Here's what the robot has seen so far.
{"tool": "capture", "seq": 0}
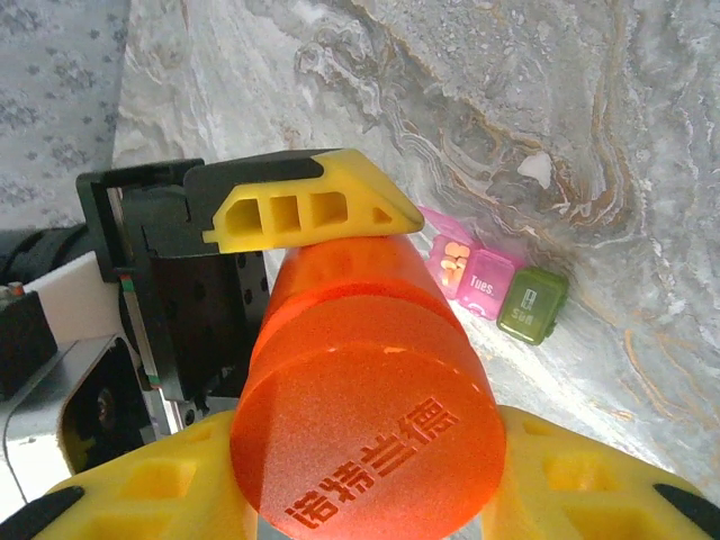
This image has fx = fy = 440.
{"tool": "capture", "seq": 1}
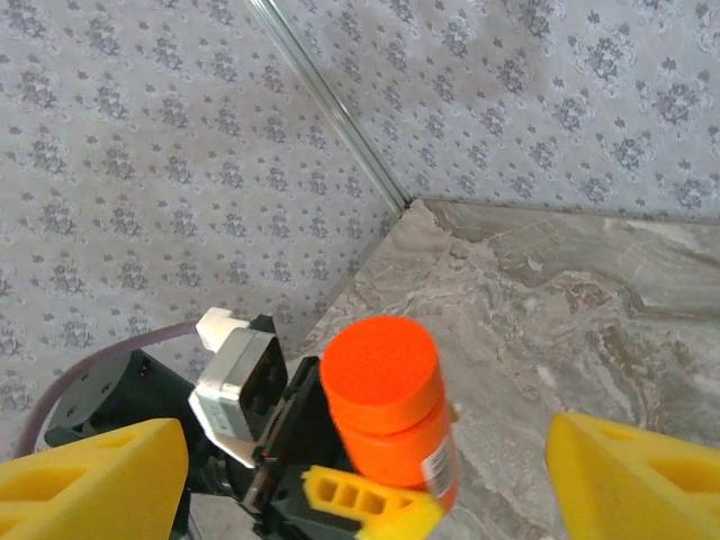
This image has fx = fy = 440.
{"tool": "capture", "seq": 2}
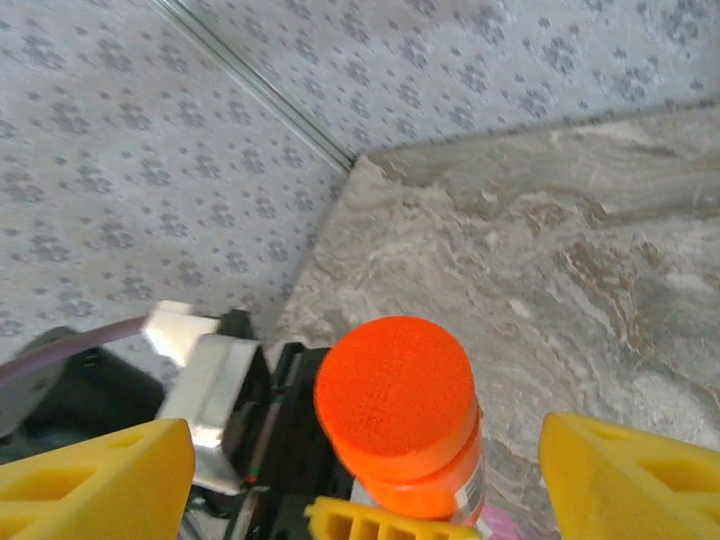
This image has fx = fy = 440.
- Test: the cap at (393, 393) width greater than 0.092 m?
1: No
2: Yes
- 1
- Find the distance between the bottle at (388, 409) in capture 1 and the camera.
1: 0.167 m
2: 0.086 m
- 1
